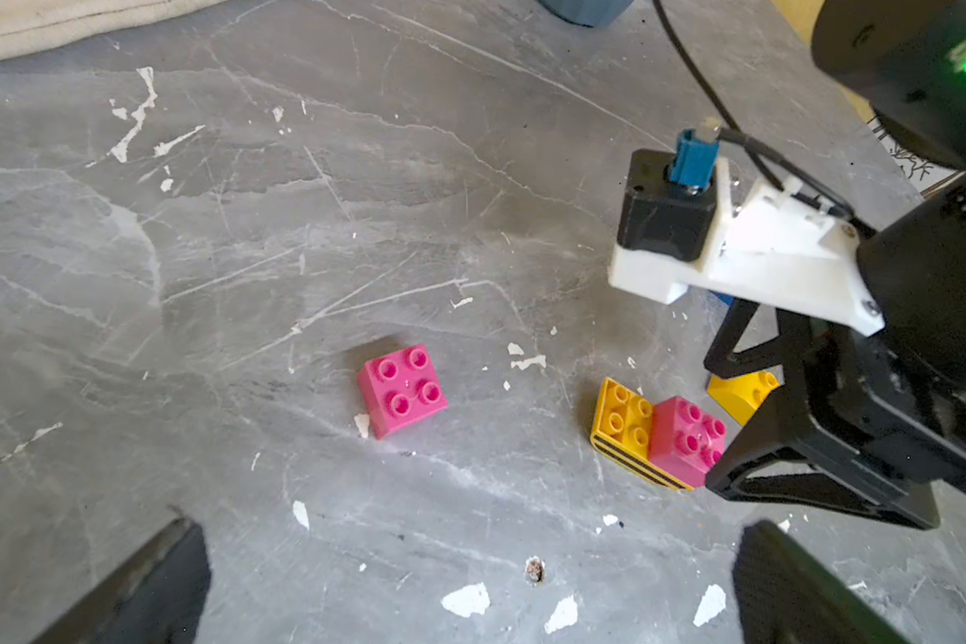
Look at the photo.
Q1. Is the breadth of the pink square brick located at [396, 380] smaller than 20 millimeters? (Y/N)
A1. N

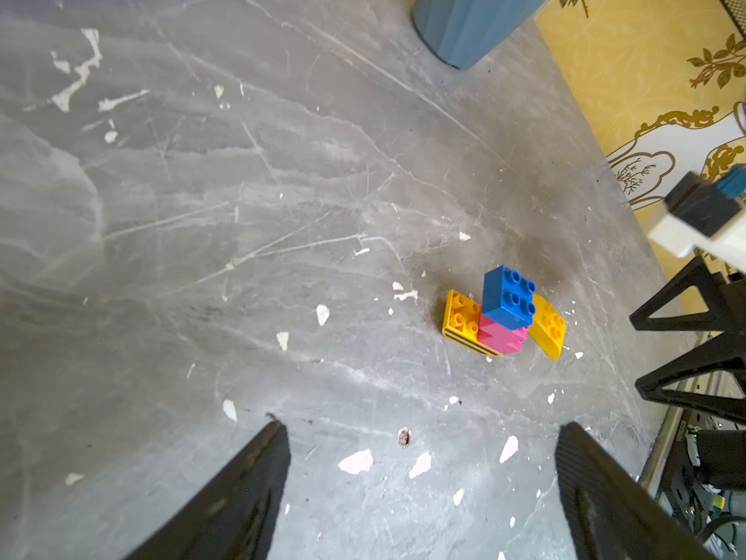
Q2. Is the breadth of the blue brick located at [509, 309] smaller than 20 millimeters? (Y/N)
A2. N

